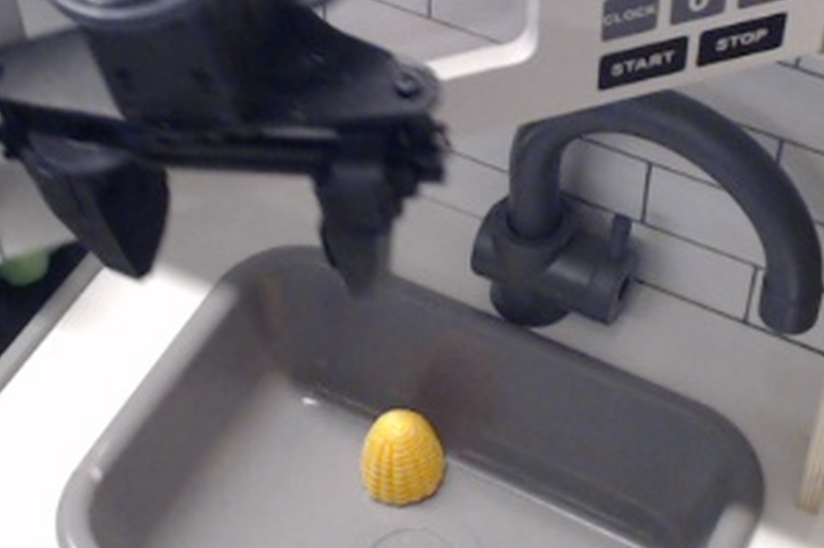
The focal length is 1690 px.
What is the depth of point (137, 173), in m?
0.40
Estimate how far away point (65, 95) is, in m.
0.35
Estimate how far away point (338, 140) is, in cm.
35.2
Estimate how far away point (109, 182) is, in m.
0.38
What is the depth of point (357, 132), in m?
0.35
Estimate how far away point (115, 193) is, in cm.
38.2
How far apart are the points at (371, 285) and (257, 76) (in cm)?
6.3
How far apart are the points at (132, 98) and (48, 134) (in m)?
0.04
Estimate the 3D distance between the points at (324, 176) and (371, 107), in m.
0.02
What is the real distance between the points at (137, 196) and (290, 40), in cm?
6.6
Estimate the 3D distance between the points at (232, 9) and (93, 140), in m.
0.06
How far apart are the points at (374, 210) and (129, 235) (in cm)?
6.9
